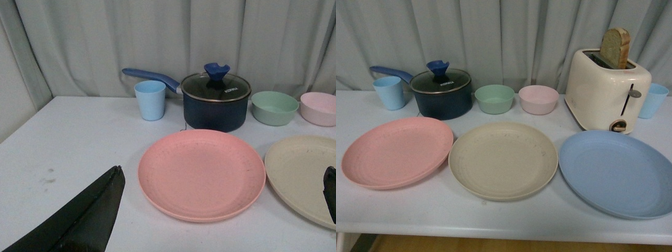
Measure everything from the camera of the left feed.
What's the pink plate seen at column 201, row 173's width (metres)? Roughly 0.220 m
